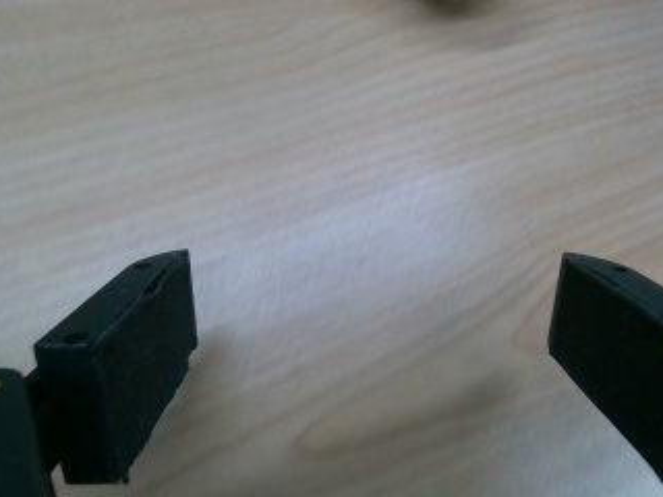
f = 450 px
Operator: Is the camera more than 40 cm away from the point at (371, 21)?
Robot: no
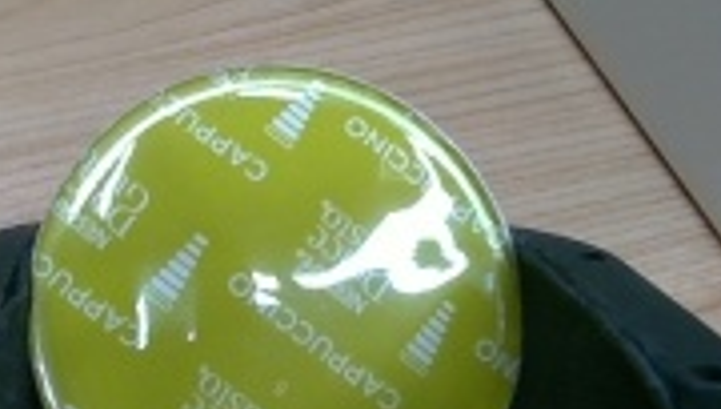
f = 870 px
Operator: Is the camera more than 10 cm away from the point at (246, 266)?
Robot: no
